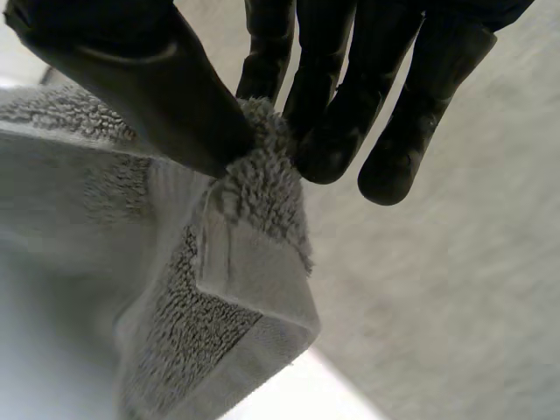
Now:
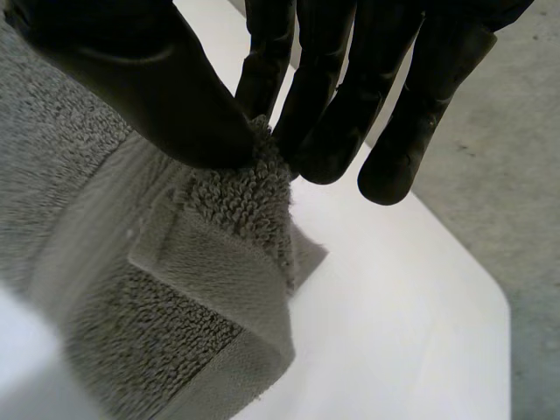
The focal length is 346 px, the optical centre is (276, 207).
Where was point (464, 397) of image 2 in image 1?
out of view
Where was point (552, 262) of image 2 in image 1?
out of view
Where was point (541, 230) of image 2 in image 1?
[444, 404]
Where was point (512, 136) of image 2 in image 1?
[404, 324]
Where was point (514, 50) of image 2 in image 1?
[390, 260]
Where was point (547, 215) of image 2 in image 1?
[445, 390]
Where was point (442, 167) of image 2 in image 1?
[356, 350]
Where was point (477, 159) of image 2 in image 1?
[382, 343]
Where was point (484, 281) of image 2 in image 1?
out of view
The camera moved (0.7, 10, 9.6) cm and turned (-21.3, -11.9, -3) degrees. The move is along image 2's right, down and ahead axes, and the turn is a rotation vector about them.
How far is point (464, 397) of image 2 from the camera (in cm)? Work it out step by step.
Same point in image 1: out of view, so can't triangulate
Estimated depth ~ 35.7 cm
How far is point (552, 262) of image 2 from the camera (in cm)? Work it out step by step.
Same point in image 1: out of view, so can't triangulate
Estimated depth ~ 52.5 cm
